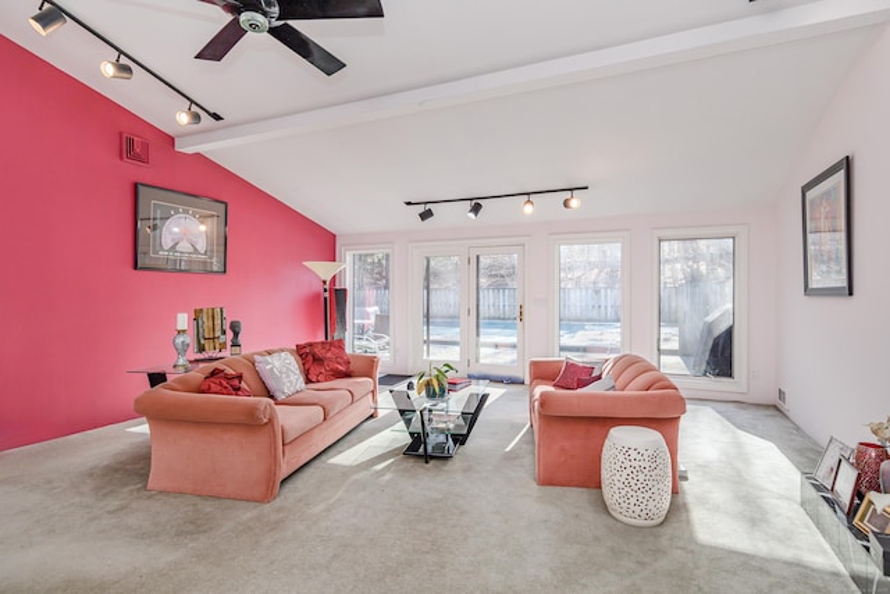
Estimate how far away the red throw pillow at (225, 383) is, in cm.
291.0
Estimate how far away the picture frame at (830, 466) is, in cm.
228.9
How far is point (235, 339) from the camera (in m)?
4.125
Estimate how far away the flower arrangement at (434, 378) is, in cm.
335.5
